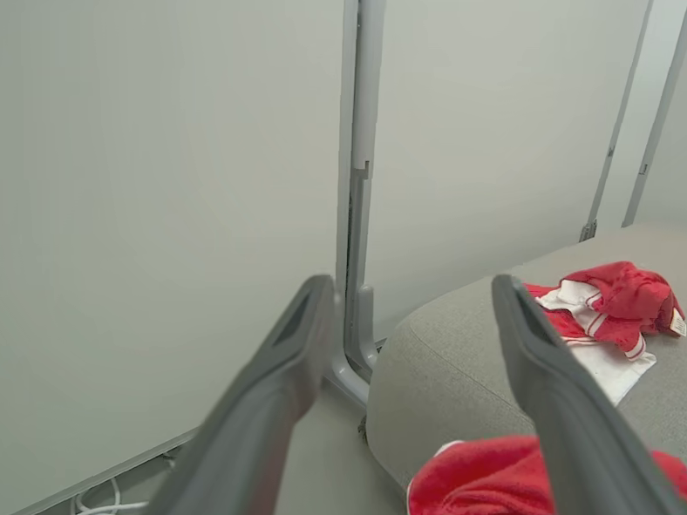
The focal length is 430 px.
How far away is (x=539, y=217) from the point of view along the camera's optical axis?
1224 millimetres

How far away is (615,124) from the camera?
1.30 meters

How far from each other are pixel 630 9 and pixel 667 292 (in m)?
1.15

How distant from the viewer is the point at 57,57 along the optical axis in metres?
0.49

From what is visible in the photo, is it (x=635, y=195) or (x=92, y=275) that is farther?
(x=635, y=195)

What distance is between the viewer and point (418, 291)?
1006 mm

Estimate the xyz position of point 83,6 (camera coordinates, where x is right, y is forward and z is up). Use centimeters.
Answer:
(-26.9, 48.7, 26.3)

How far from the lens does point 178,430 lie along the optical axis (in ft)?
2.47

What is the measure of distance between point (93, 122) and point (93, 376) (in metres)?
0.34

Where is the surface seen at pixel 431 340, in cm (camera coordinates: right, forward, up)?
(11.7, 55.9, -11.1)

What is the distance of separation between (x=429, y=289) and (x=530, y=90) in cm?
54.8

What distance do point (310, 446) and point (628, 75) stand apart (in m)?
1.44

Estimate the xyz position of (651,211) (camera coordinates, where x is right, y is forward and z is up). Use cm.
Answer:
(105.4, 129.0, 16.1)

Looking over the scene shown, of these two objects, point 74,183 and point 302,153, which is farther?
point 302,153

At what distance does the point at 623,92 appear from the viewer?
49.45 inches

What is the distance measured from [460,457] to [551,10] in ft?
3.48

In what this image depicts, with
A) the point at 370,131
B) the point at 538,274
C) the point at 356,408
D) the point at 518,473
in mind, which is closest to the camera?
the point at 518,473

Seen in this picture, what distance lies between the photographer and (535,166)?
3.618ft

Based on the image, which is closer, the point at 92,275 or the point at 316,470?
the point at 92,275

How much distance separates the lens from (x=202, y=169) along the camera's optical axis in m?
0.62

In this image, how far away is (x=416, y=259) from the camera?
3.143ft

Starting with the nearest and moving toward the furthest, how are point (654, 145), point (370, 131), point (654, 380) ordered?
point (654, 380)
point (370, 131)
point (654, 145)

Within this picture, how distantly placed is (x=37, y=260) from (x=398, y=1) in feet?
2.05
